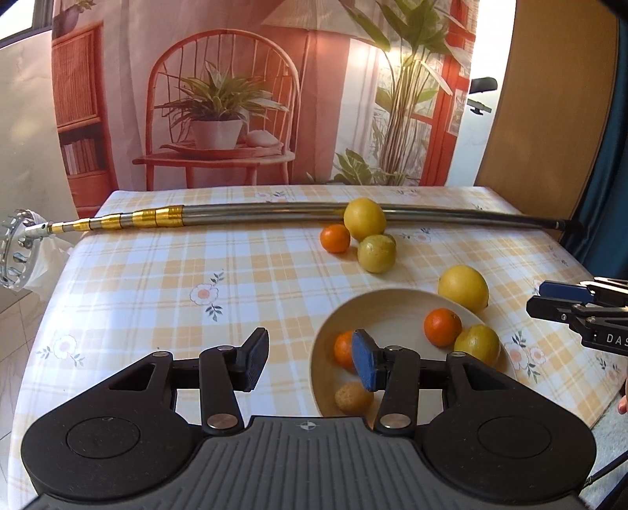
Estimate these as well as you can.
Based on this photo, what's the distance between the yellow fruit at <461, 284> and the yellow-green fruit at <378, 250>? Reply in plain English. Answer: 0.10 m
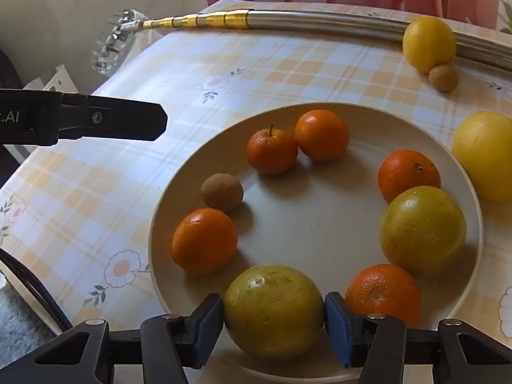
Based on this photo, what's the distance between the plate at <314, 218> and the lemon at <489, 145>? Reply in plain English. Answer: 0.12 m
